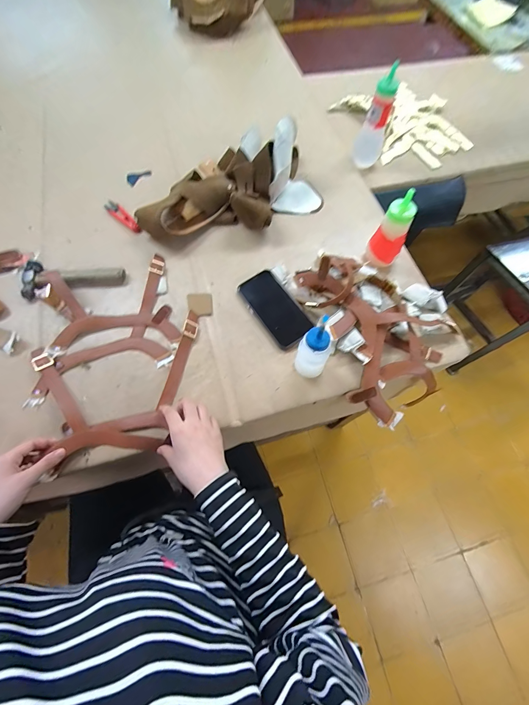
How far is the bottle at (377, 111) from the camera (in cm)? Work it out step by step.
Edge pixels: (393, 63), (365, 169)
True span ≈ 25.9 cm
Span in the image = sqrt((393 - 365)^2 + (169 - 63)^2) = 110 px
Focal length ≈ 300 px
Depth = focal length * true span / span in the image = 300 * 25.9 / 110 = 70.6 cm
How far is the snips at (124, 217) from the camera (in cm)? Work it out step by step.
Edge pixels: (106, 203), (141, 232)
True span ≈ 9.9 cm
Span in the image = sqrt((141 - 106)^2 + (232 - 203)^2) = 45 px
Depth = focal length * true span / span in the image = 300 * 9.9 / 45 = 66.0 cm
